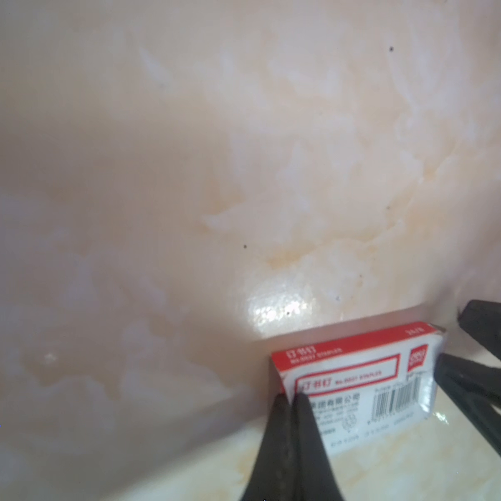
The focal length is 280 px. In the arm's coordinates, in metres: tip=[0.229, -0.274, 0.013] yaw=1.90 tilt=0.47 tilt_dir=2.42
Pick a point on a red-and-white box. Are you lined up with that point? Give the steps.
Red-and-white box: at (365, 376)
Spot straight below the gripper: (279, 395)
Error right in the picture ≈ 0.029 m
Error up in the picture ≈ 0.006 m
Picture right, in the arm's axes = (cos(yaw), sin(yaw)) = (cos(1.90), sin(1.90)) = (-0.323, 0.946)
Picture up, in the arm's axes = (-sin(yaw), cos(yaw)) = (-0.946, -0.323)
Move = error right × picture right + error up × picture up = 0.029 × (-0.323, 0.946) + 0.006 × (-0.946, -0.323) = (-0.015, 0.025) m
Target = tip + move = (0.229, -0.274) + (-0.015, 0.025) = (0.214, -0.249) m
Length of the move = √((-0.015)² + 0.025²) = 0.029 m
Lined up (within 0.02 m)? 0.029 ≥ 0.02, so no
